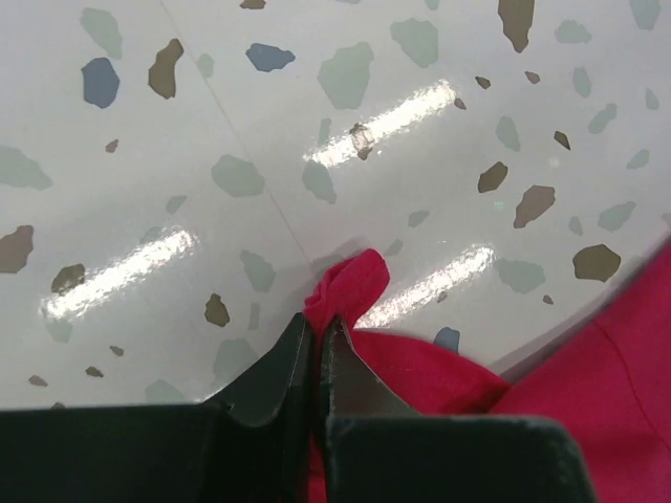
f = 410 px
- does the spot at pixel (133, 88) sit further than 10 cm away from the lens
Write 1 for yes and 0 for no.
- 1
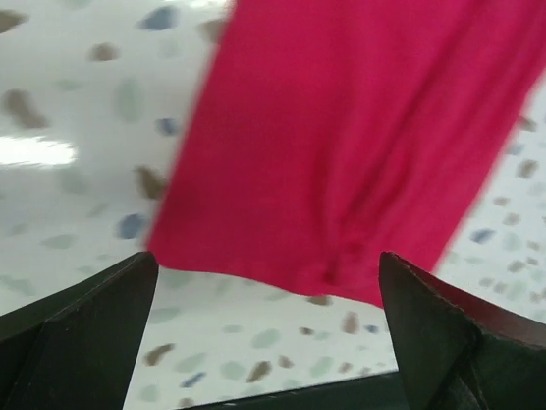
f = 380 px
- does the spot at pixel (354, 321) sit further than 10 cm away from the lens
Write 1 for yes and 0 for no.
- 1
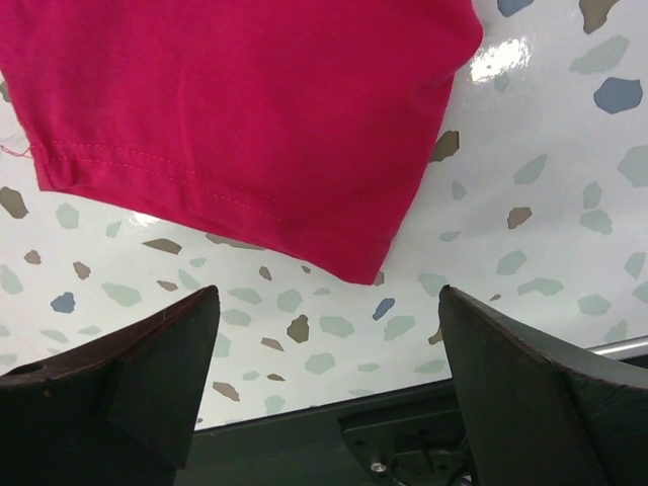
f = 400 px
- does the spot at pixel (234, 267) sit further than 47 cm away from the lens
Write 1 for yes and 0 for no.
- 0
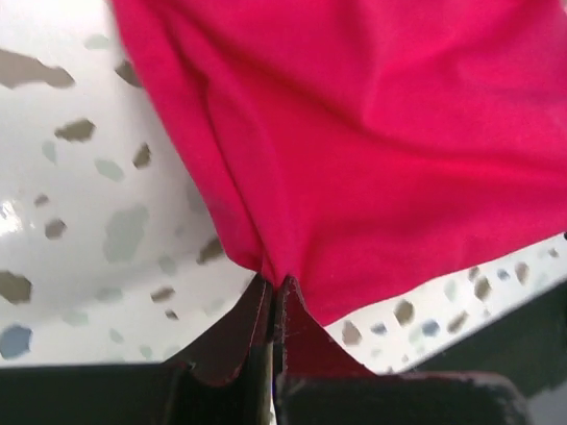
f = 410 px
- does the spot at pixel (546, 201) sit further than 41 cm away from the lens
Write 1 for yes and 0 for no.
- 0
